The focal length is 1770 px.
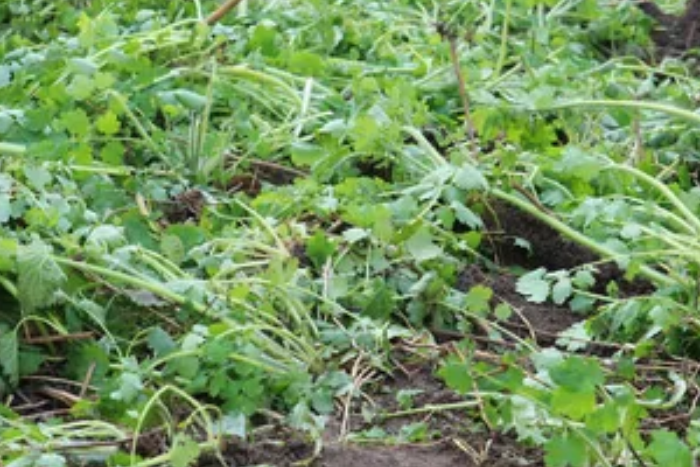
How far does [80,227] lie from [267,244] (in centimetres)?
43

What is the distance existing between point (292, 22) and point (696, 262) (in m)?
2.29

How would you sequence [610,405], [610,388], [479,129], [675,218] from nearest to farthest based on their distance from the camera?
[610,405] < [610,388] < [675,218] < [479,129]

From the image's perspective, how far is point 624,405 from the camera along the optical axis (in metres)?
2.63

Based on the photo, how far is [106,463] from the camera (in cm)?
288

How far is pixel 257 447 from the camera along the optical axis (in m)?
2.99

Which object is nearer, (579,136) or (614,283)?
(614,283)

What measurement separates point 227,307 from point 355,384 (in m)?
0.31

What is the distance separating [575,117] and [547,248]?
787mm

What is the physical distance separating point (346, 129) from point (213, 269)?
0.87 meters

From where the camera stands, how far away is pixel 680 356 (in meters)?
3.56

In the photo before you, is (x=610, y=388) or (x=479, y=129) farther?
(x=479, y=129)

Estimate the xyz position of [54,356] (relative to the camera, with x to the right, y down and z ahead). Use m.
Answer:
(-0.55, 0.23, 3.30)

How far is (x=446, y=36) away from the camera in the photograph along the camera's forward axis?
5822mm

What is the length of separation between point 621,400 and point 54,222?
1315 millimetres

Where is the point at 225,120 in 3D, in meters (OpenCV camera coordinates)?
(-0.33, -0.30, 4.72)

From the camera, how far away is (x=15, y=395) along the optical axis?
3203 millimetres

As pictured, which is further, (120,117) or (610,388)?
(120,117)

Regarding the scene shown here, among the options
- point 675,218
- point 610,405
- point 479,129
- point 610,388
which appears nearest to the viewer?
point 610,405

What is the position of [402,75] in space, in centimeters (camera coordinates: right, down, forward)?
(15, -46, 520)

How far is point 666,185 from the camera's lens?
167 inches

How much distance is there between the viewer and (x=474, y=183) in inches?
159

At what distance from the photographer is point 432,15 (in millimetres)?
6165
